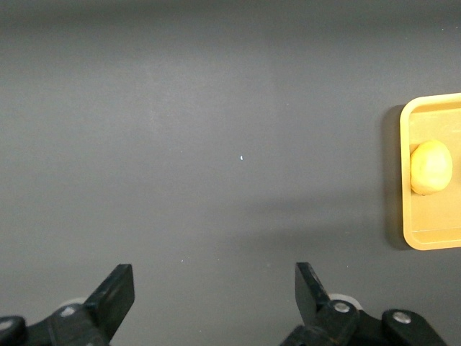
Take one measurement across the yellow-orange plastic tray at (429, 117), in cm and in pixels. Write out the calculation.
Physical size ≈ 26.4 cm
Edge pixels: (430, 96), (430, 249)
Size in pixels = 249 - 96 = 153 px
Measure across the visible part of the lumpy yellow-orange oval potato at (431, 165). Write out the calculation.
Physical size ≈ 9.0 cm
Edge pixels: (431, 140), (431, 194)
Size in pixels = 194 - 140 = 54 px
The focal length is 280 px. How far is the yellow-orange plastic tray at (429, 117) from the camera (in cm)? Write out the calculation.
Depth = focal length * physical size / size in pixels = 280 * 26.4 / 153 = 48.3 cm
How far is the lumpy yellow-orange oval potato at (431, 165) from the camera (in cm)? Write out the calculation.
Depth = focal length * physical size / size in pixels = 280 * 9.0 / 54 = 46.7 cm
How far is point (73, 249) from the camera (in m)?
0.519
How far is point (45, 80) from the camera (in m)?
0.482
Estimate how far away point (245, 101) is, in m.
0.486
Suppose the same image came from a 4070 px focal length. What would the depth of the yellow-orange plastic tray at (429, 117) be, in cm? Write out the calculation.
Depth = focal length * physical size / size in pixels = 4070 * 26.4 / 153 = 702.3 cm
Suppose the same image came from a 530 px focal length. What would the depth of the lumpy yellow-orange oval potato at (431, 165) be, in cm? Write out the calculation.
Depth = focal length * physical size / size in pixels = 530 * 9.0 / 54 = 88.3 cm
